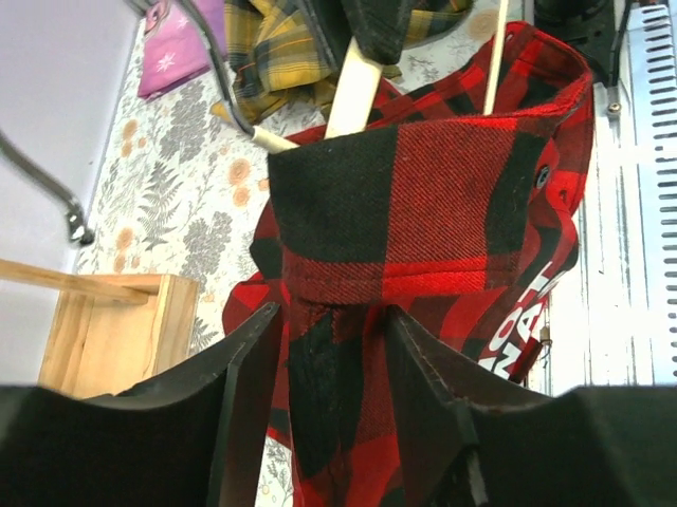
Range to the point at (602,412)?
About 3.4 cm
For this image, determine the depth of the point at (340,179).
About 10.1 cm
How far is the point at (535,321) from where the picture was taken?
About 33.6 cm
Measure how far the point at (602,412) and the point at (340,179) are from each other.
About 7.7 cm
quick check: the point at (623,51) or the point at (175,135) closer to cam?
The point at (623,51)
